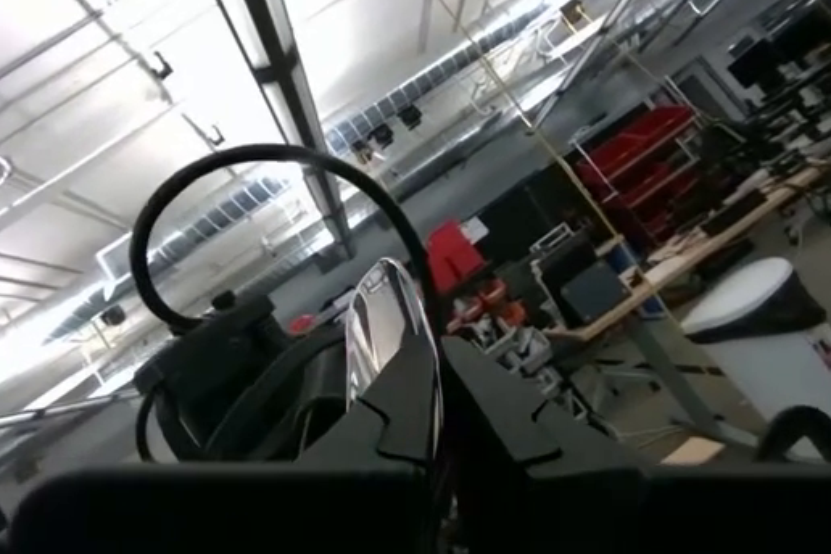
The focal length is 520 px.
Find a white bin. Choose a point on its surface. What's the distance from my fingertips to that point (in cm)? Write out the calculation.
Where the fingertips would meet: at (433, 356), depth: about 10.9 cm
White bin: at (757, 326), depth: about 175.4 cm
Ahead = object depth - fingertip depth = 175.4 - 10.9 = 164.5 cm
Right of the fingertips: about 126.6 cm
Down from the fingertips: about 17.9 cm
Distance = sqrt(ahead^2 + right^2 + down^2) = sqrt(164.5^2 + 126.6^2 + 17.9^2) = 208.3 cm
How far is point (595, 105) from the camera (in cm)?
494.8
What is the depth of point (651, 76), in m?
4.90
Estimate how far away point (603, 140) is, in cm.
491.4
